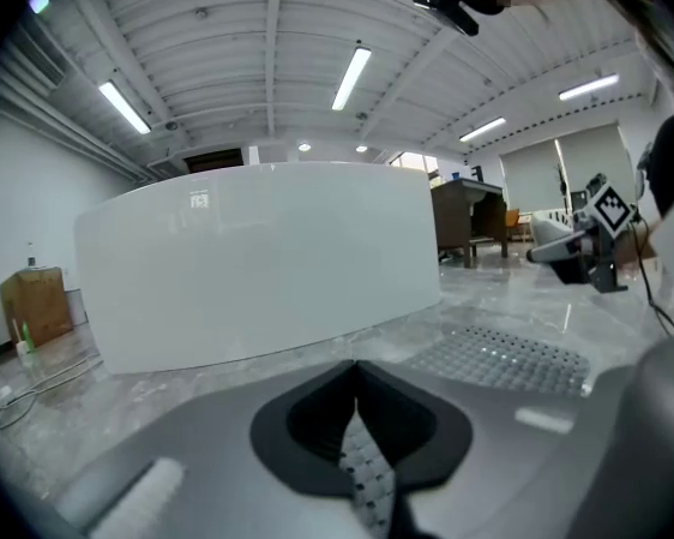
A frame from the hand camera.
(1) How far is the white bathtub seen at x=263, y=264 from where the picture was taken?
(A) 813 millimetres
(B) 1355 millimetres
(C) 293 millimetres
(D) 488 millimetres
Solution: D
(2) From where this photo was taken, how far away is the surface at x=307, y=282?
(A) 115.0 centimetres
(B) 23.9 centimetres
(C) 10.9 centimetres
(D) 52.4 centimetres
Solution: D
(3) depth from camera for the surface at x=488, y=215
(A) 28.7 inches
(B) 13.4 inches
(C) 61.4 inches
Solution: C
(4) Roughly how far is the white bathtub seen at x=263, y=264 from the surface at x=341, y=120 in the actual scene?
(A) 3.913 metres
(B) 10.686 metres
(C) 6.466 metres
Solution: A
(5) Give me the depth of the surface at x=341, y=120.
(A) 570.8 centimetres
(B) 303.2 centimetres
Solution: B
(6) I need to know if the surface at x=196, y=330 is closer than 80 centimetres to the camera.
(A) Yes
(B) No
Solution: A
